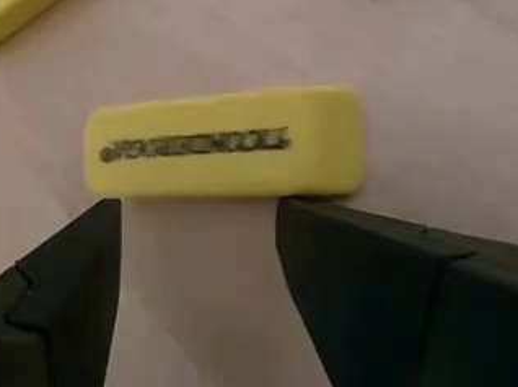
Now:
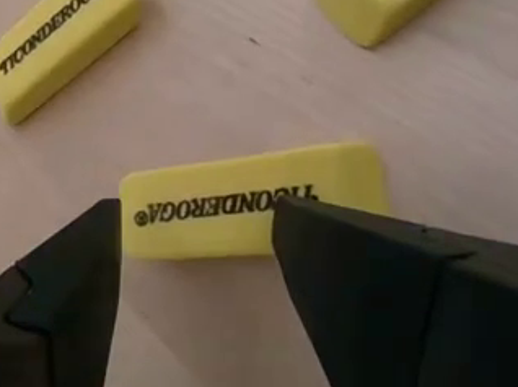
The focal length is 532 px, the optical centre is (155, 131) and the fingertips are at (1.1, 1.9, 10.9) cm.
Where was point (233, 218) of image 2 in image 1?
[202, 159]
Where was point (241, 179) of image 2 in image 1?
[213, 119]
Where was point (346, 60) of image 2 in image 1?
[332, 1]
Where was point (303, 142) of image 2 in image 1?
[281, 83]
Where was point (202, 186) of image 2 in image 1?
[172, 124]
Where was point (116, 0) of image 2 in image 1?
out of view
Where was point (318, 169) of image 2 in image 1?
[294, 113]
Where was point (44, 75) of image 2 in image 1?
[17, 1]
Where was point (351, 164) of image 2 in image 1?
[329, 109]
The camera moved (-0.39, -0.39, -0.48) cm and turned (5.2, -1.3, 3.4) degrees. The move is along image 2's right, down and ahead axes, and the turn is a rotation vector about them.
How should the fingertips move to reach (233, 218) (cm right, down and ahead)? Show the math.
In image 1: (202, 159)
Lens distortion: small
Without the rotation = (202, 159) rotated by (-5.2, 1.3, -3.4) degrees = (218, 205)
Parallax in x = 218 - 233 = -15 px
Pixels from centre = 218 - 155 = 63 px
Depth = (focal length · move right - pixels from centre · move ahead) / parallax = (532 · (-0.39) - 63 · (-0.48)) / (-15) = (-207.48 - (-30.24)) / (-15) = -177.24 / (-15) = 11.8 cm
Right of the camera = (x - centre x) · depth / focal length = (233 - 155) · 11.8 / 532 = 1.7 cm
Down from the camera = (y - centre y) · depth / focal length = (218 - 131) · 11.8 / 532 = 1.9 cm
Offset = (right, down, depth) - fingertips = (1.7, 1.9, 11.8) - (1.1, 1.9, 10.9) = (0.6, 0.0, 0.9) cm
Between the fingers? maybe
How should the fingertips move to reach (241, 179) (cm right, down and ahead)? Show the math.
In image 1: (213, 119)
Lens distortion: small
Without the rotation = (213, 119) rotated by (-5.2, 1.3, -3.4) degrees = (226, 164)
Parallax in x = 226 - 241 = -15 px
Pixels from centre = 226 - 155 = 71 px
Depth = (focal length · move right - pixels from centre · move ahead) / parallax = (532 · (-0.39) - 71 · (-0.48)) / (-15) = (-207.48 - (-34.08)) / (-15) = -173.4 / (-15) = 11.6 cm
Right of the camera = (x - centre x) · depth / focal length = (241 - 155) · 11.6 / 532 = 1.9 cm
Down from the camera = (y - centre y) · depth / focal length = (179 - 131) · 11.6 / 532 = 1.0 cm
Offset = (right, down, depth) - fingertips = (1.9, 1.0, 11.6) - (1.1, 1.9, 10.9) = (0.8, -0.9, 0.7) cm
Between the fingers? maybe
